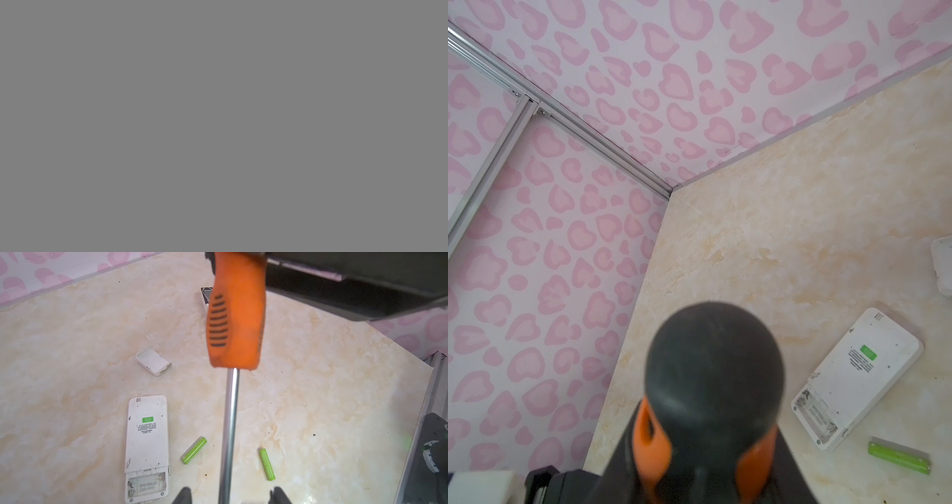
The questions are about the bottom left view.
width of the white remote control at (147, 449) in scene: 2 in
